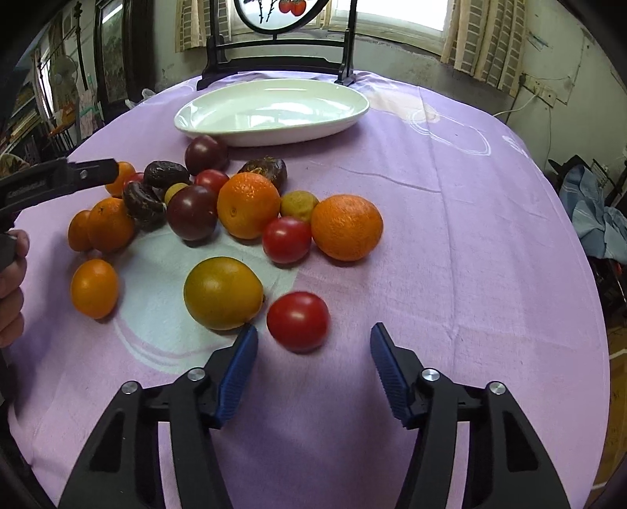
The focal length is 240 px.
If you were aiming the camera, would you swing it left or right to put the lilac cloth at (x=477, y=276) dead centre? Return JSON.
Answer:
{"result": "right"}
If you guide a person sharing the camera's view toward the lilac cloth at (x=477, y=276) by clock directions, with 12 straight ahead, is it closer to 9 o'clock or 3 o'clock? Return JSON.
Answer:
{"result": "3 o'clock"}
